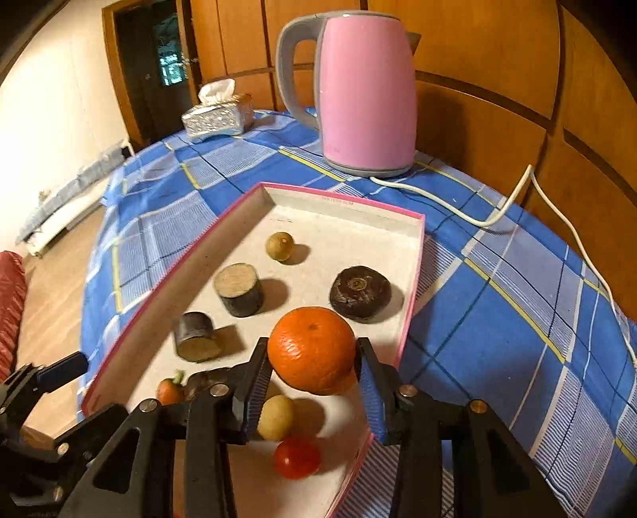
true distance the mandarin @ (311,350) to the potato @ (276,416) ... 56 millimeters
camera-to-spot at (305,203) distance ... 260 millimeters
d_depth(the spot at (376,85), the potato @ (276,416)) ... 102 millimeters
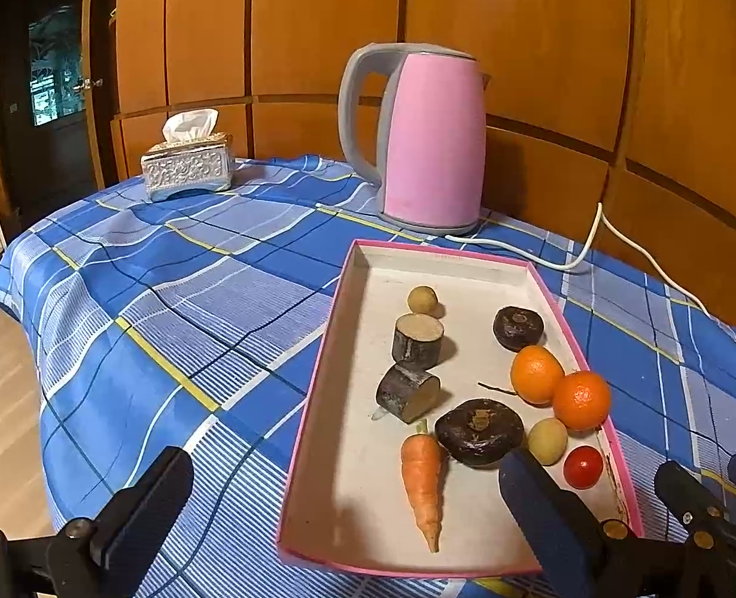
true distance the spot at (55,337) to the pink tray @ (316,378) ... 294 millimeters
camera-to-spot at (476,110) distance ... 397 millimeters
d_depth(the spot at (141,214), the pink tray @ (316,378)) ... 323 millimeters
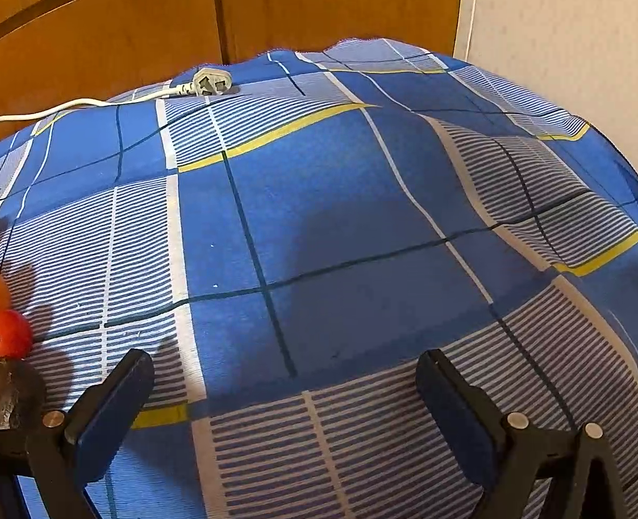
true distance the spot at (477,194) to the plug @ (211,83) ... 241 millimeters
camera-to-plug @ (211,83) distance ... 251 millimeters
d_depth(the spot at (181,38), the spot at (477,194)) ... 119 millimeters
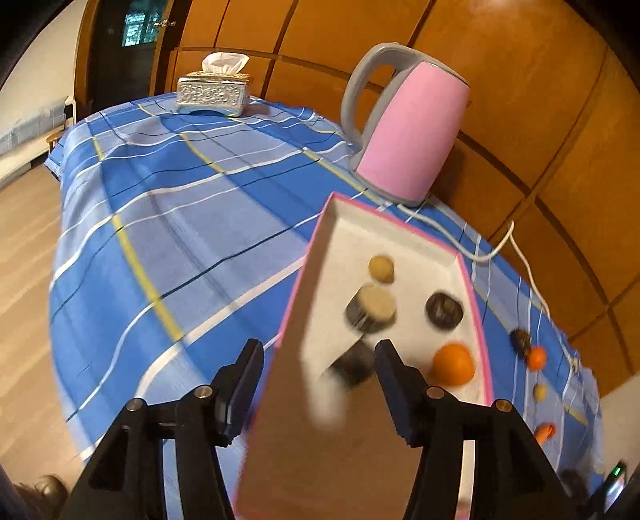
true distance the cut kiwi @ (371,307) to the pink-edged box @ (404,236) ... 144 millimeters
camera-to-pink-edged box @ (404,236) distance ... 286 millimeters
